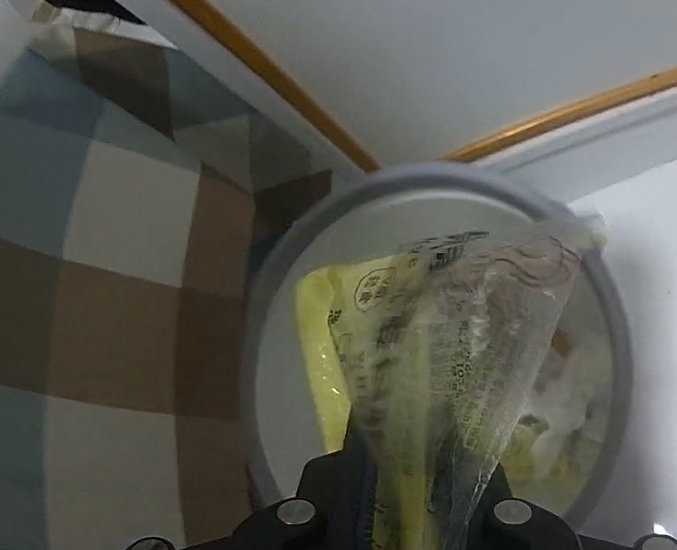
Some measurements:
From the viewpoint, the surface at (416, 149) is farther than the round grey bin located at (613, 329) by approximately 15.6 cm.
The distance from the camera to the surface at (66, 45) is 22.7 cm.
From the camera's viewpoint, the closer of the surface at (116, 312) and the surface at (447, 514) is the surface at (447, 514).
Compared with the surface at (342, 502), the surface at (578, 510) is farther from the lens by 5.8 cm.
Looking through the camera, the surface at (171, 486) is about 18.6 cm away.
